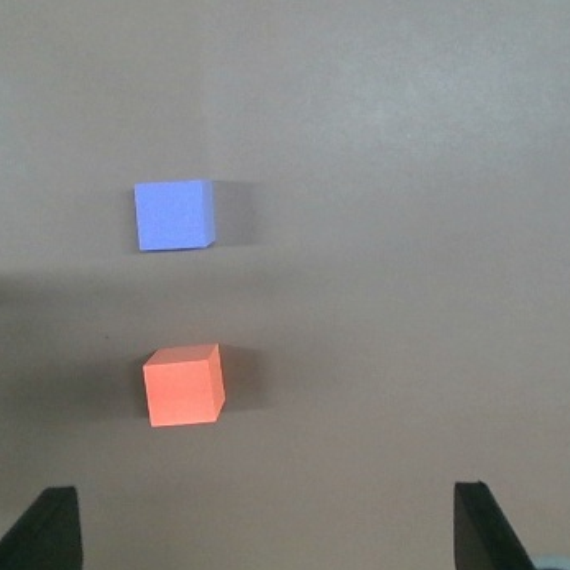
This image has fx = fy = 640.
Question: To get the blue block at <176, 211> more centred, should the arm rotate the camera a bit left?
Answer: yes

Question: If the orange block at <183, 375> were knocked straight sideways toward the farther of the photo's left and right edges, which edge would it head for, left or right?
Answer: right

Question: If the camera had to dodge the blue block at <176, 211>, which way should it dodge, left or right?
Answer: right

